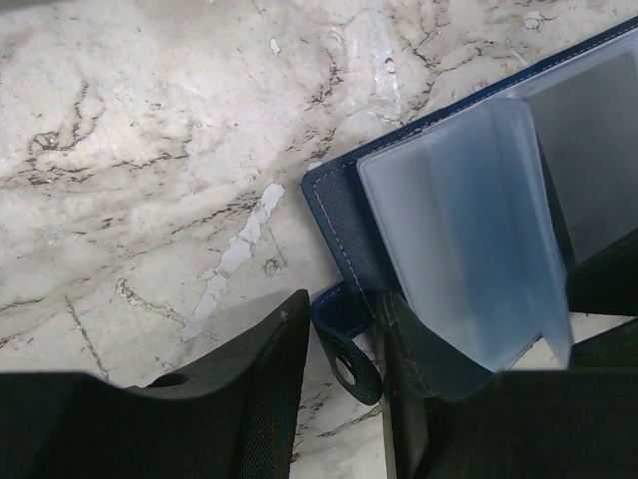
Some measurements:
farther from viewpoint the spot at (503, 331) vs the spot at (49, 98):
The spot at (503, 331)
measured distance the spot at (564, 148) to the spot at (349, 297):
9.9 centimetres
camera depth of the spot at (184, 163):
14.8 centimetres
point-to-point distance the spot at (49, 98)–the spot at (551, 140):
16.9 centimetres
the spot at (349, 297) distance from lens:
15.7 centimetres
